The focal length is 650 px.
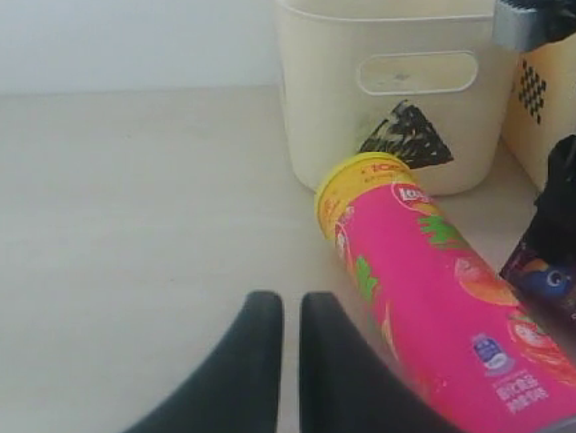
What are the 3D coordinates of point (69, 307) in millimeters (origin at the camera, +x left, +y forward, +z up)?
(132, 405, -55)

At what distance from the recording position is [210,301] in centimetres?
40.6

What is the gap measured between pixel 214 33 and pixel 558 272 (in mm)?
412

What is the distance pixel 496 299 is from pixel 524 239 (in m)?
0.094

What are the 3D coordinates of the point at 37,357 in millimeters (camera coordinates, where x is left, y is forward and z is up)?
(139, 373, -78)

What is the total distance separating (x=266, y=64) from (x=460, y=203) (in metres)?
0.275

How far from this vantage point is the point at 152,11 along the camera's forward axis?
622mm

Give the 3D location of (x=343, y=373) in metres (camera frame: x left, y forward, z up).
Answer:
(-0.007, 0.085, -0.020)

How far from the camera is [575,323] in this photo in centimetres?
37.1

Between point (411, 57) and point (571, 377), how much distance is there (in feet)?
0.876

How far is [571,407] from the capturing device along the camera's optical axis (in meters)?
0.252

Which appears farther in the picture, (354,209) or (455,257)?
(354,209)

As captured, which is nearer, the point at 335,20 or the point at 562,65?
the point at 335,20

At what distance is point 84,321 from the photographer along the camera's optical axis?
39.4cm

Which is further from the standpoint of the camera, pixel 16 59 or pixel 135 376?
pixel 16 59

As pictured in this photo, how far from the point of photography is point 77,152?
1.850 ft

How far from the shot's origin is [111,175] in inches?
20.94

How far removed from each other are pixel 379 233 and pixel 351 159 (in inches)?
3.08

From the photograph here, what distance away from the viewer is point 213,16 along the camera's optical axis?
0.632 metres

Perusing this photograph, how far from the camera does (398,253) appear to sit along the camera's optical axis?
33.7 cm

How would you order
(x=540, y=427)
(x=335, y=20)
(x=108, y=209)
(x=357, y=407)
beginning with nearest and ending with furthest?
(x=357, y=407) < (x=540, y=427) < (x=335, y=20) < (x=108, y=209)

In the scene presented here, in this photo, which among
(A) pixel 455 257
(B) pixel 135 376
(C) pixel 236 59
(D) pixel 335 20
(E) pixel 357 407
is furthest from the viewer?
(C) pixel 236 59

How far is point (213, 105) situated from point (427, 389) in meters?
0.413
